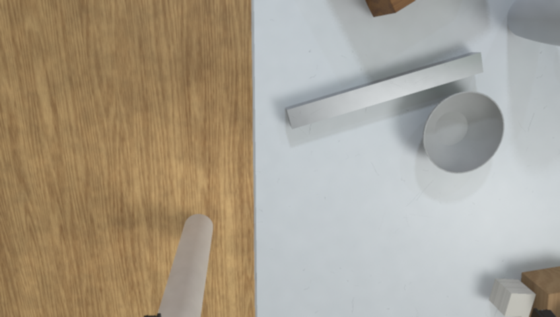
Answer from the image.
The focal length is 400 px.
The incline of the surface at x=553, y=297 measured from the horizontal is 1°.
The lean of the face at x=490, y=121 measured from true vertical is 40°.
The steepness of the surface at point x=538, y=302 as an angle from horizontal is 90°.
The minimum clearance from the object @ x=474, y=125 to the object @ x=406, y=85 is 1.4 centimetres.
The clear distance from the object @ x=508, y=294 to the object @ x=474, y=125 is 16.9 centimetres.
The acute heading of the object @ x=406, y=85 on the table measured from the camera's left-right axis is 16°.
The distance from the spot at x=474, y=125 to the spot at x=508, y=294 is 21.3 centimetres.
